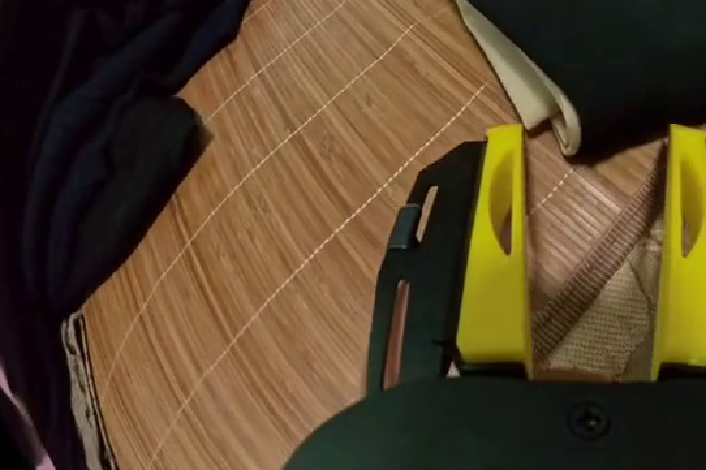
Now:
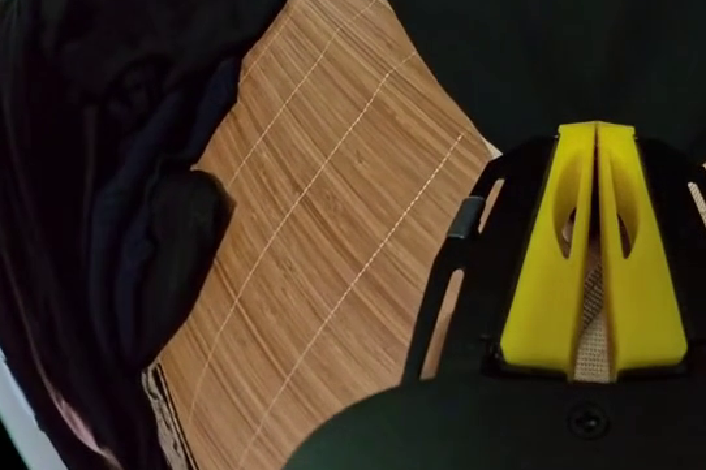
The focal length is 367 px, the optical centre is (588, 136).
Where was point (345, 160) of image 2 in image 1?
[352, 103]
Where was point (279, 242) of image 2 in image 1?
[256, 180]
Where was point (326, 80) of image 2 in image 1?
[342, 27]
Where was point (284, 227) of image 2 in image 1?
[266, 164]
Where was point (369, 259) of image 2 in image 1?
[362, 204]
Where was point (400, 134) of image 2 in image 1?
[418, 82]
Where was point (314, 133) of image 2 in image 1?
[320, 74]
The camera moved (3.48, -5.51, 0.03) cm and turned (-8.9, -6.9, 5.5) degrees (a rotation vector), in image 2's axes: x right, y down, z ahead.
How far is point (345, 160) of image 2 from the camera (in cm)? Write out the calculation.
In image 1: (352, 103)
Lens distortion: too large to triangulate
Depth by eye ~ 20.6 cm
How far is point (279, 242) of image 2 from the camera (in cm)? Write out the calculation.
In image 1: (256, 180)
Lens distortion: too large to triangulate
Depth by eye ~ 18.9 cm
